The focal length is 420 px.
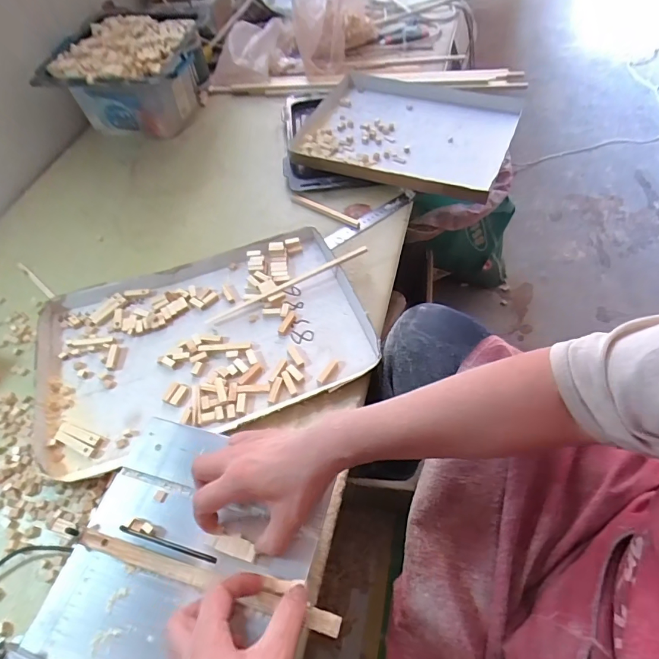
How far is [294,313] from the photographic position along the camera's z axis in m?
0.647

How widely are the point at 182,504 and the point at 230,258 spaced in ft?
1.388

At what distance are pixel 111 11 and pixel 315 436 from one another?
120.0 centimetres

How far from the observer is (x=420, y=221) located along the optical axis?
3.536 feet

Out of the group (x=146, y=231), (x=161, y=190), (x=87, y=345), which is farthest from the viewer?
(x=161, y=190)

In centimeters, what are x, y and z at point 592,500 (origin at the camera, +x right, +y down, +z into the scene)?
(25.1, 16.3, 40.2)

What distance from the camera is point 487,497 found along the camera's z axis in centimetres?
42.4

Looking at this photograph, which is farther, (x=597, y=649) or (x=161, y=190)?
(x=161, y=190)

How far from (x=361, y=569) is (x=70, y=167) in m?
1.029

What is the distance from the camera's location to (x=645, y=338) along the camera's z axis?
0.292 m

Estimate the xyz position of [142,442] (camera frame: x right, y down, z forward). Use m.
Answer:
(-0.207, 0.125, 0.467)

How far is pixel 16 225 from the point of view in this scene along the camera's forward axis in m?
0.844

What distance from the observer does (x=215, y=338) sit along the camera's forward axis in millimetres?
636

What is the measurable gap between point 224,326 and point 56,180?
60.7 cm

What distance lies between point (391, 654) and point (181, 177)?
0.916 meters

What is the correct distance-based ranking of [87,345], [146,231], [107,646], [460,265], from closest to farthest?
[107,646] → [87,345] → [146,231] → [460,265]

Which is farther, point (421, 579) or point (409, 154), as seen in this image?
point (409, 154)

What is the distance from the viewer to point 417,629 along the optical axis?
40.6 cm

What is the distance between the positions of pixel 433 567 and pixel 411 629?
6.0 cm

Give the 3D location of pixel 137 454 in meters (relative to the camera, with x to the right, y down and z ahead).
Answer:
(-0.209, 0.136, 0.459)

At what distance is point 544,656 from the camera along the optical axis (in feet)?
1.096

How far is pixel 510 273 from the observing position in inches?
59.28

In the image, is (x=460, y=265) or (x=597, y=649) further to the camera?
(x=460, y=265)
